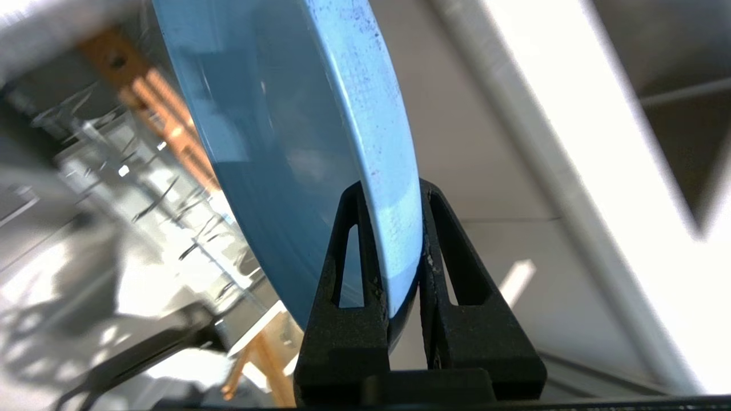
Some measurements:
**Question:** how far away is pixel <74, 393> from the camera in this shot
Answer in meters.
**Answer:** 0.832 m from the camera.

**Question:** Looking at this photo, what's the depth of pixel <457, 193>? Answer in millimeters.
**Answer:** Roughly 469 mm.

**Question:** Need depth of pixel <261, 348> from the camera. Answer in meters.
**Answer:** About 0.481 m from the camera.

